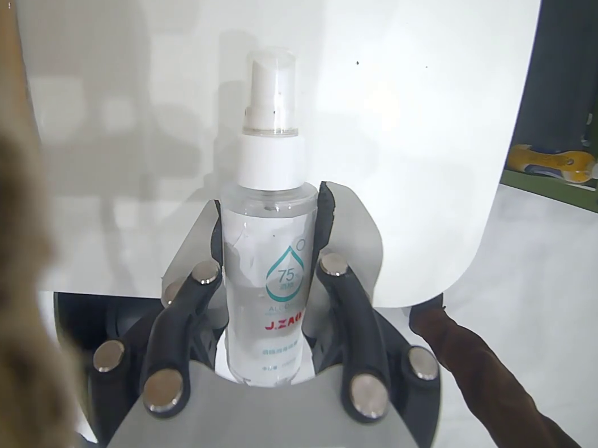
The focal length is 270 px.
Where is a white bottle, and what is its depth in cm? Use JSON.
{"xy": [271, 207], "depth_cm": 9.6}
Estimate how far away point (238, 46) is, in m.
0.134
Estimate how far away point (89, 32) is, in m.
0.131
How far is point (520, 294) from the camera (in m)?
0.914
